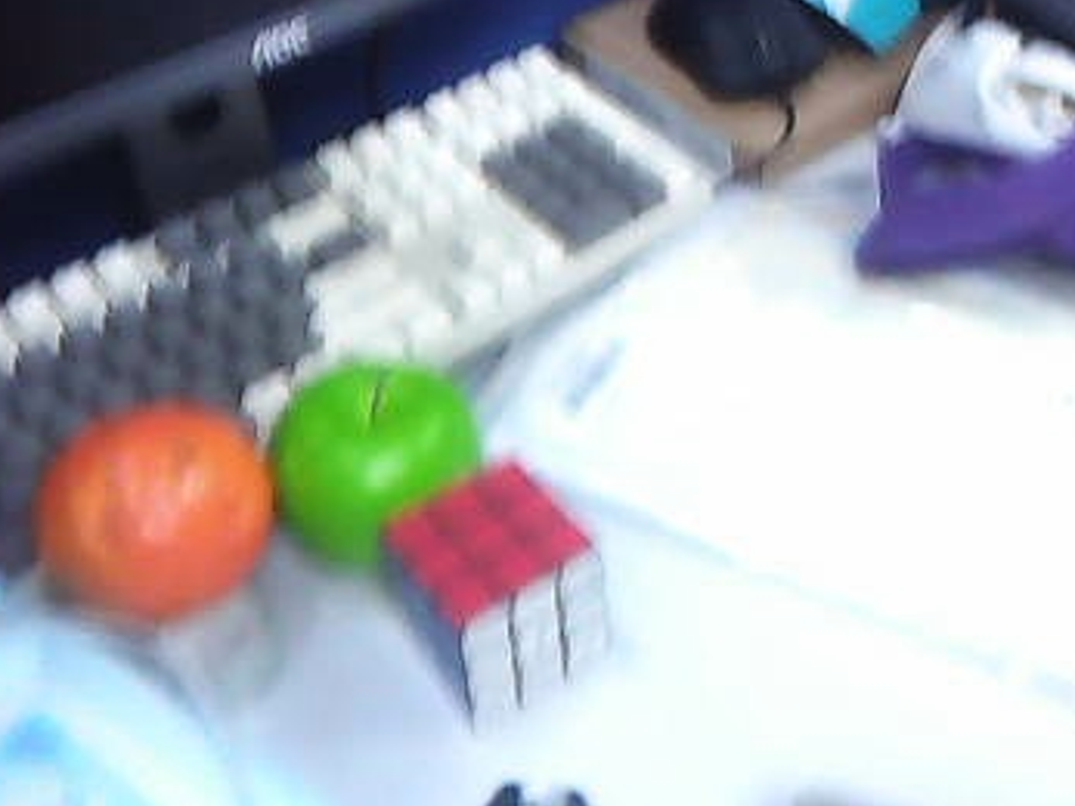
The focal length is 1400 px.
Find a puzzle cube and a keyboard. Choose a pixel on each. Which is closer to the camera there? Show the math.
Puzzle cube: at (497, 571), depth ~ 47.4 cm
Keyboard: at (481, 206), depth ~ 65.7 cm
Depths: 47.4 < 65.7
Closer to the camera: puzzle cube
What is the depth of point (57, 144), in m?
0.48
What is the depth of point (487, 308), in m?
0.61
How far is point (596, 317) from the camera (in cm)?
64.4
